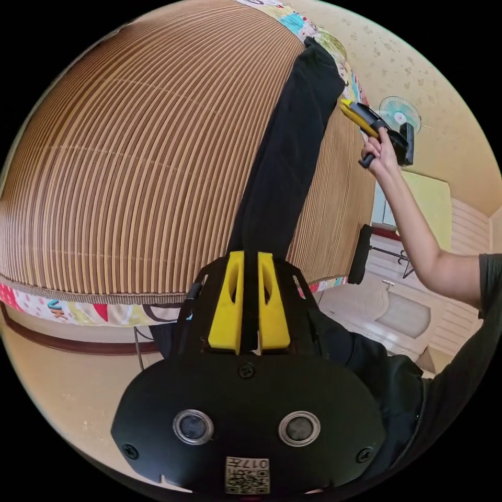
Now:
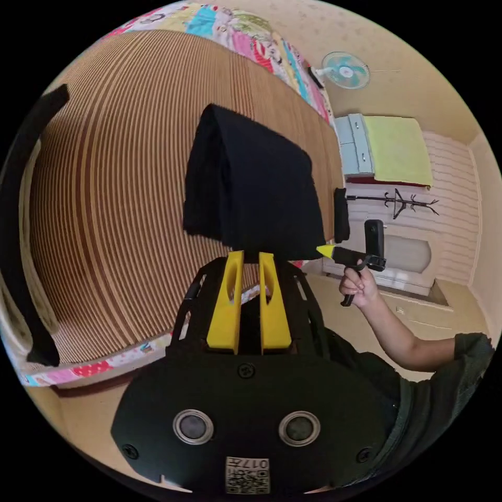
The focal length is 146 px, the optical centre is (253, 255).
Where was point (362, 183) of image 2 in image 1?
[382, 236]
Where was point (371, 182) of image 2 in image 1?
[391, 236]
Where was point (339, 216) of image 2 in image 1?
[358, 258]
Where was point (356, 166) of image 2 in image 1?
[382, 216]
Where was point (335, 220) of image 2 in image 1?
[353, 262]
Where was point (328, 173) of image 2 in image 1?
[360, 211]
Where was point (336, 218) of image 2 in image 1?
[355, 260]
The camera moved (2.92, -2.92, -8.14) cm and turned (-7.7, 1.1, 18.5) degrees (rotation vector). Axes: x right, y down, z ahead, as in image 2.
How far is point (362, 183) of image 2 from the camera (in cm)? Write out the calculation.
Match in image 1: (382, 236)
Lens distortion: too large to triangulate
Depth by eye ≈ 188.2 cm
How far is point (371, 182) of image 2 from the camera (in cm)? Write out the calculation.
Match in image 1: (391, 236)
Lens distortion: too large to triangulate
Depth by eye ≈ 171.1 cm
